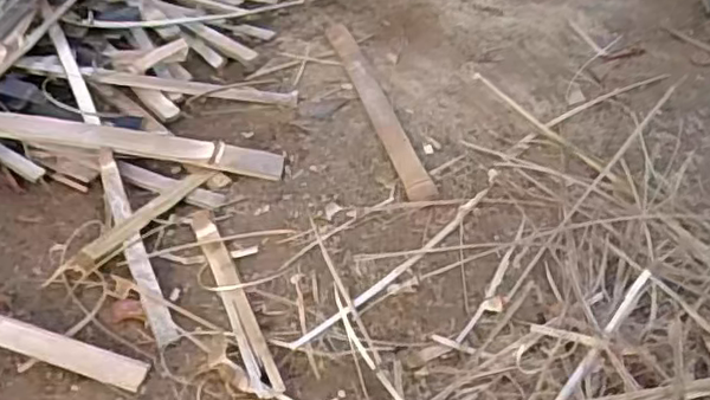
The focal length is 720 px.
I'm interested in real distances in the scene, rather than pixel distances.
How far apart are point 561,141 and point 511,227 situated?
199 millimetres

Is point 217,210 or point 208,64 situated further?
point 208,64

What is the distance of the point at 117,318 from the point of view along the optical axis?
928 mm

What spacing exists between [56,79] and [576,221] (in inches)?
33.71

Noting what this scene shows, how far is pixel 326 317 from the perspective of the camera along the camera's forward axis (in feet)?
2.971

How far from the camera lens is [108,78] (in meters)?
1.274

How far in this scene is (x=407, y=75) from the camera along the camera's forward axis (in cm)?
129.9

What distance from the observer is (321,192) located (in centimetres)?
109.9

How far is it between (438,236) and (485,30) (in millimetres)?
599

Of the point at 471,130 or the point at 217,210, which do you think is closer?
the point at 217,210

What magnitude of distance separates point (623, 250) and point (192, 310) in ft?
1.846

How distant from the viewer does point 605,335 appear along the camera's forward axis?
819 millimetres

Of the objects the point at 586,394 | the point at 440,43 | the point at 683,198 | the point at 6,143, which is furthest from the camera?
the point at 440,43

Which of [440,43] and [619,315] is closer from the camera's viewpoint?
[619,315]

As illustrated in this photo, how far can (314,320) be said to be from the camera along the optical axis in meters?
0.906

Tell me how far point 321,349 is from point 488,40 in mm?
780

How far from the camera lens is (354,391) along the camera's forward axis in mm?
825

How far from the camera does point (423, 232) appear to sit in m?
1.020

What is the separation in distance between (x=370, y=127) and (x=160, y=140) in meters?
0.343

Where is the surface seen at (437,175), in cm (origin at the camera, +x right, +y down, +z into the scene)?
(12.8, -3.8, 111.2)

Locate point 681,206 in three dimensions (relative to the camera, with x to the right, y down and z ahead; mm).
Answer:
(456, 9, 1002)

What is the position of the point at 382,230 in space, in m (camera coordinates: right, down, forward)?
(0.040, 0.043, 1.024)

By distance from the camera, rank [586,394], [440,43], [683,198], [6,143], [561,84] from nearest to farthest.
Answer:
1. [586,394]
2. [683,198]
3. [6,143]
4. [561,84]
5. [440,43]
